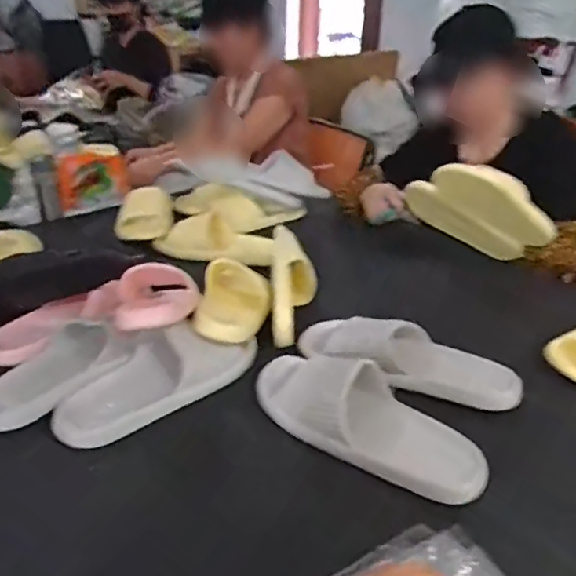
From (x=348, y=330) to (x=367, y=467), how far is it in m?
0.216

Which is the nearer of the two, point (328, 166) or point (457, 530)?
point (457, 530)

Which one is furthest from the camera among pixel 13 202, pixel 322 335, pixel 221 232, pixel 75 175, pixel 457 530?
pixel 13 202

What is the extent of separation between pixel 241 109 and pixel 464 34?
1024 millimetres

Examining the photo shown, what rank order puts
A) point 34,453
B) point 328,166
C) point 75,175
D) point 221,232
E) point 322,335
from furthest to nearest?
point 328,166 → point 75,175 → point 221,232 → point 322,335 → point 34,453

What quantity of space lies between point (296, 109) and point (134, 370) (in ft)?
4.919

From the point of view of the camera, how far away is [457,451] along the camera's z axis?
59.1 cm

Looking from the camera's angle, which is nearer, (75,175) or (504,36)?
(504,36)

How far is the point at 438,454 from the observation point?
0.590 meters

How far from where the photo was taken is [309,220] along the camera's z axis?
131.6cm

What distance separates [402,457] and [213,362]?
0.252 m

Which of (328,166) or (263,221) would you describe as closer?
(263,221)

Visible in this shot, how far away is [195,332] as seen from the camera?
2.287 ft

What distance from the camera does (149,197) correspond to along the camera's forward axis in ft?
3.908

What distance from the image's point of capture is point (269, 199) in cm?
126.2

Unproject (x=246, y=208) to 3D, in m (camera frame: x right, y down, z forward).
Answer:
(-0.095, -0.181, 1.246)

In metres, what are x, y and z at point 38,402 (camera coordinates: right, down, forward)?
(-0.293, 0.135, 0.645)

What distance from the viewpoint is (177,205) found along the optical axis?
1.380 metres

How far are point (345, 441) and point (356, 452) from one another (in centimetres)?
1.6

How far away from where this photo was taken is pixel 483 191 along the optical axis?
0.980m

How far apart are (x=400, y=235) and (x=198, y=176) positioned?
0.896 metres

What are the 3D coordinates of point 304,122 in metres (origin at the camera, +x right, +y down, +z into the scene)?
(0.057, -0.586, 1.948)

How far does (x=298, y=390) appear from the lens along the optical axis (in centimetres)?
65.3
